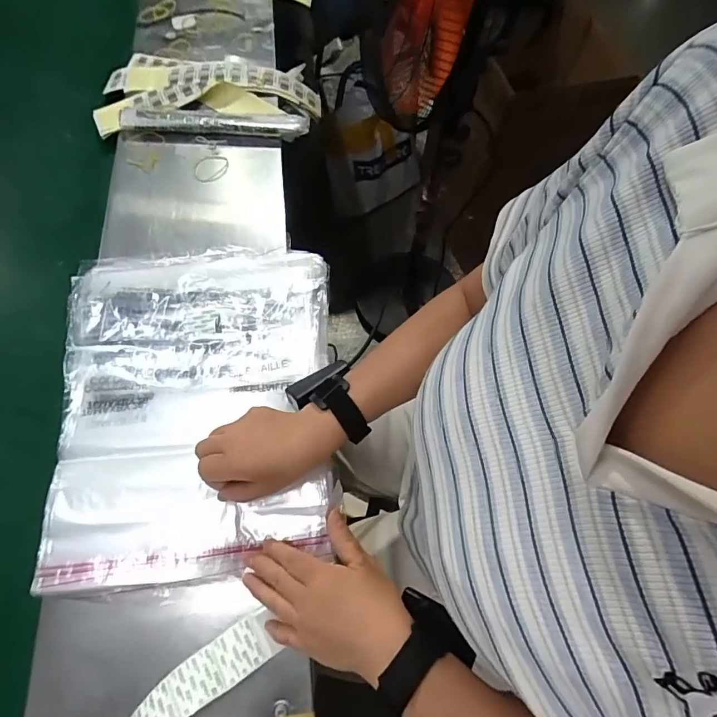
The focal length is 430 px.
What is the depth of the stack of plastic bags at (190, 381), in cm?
46.3
